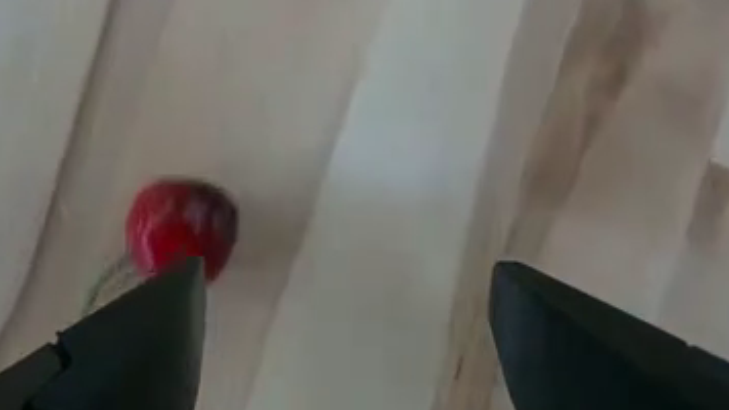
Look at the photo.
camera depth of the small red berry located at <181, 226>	5.1 in
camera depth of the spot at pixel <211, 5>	5.6 in
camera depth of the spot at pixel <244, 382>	5.9 in
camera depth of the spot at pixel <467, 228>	6.3 in
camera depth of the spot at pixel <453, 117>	6.2 in
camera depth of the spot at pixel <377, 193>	6.1 in
